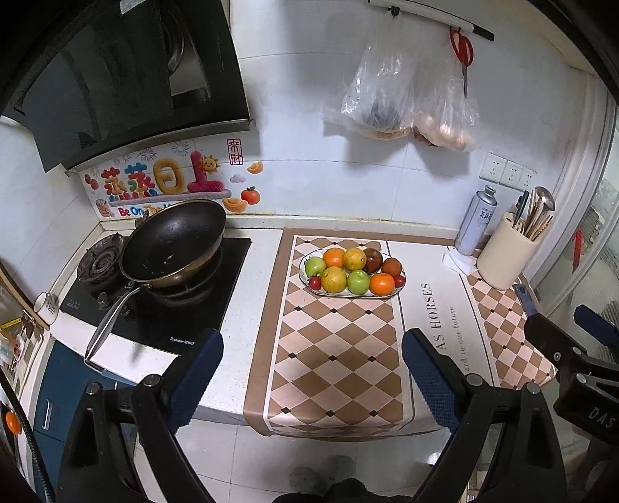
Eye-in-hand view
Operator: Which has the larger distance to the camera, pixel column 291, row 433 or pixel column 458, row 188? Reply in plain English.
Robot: Given pixel column 291, row 433 and pixel column 458, row 188, the farther one from the lens is pixel column 458, row 188.
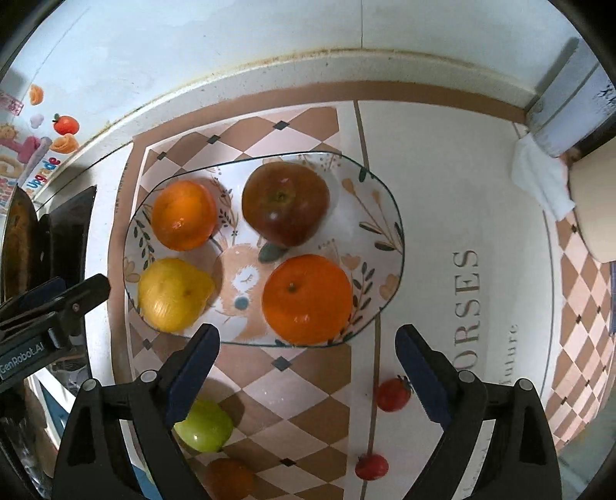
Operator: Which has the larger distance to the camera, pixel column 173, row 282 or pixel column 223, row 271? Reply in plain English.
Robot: Given pixel column 173, row 282 and pixel column 223, row 271, the farther one from the lens is pixel column 223, row 271.
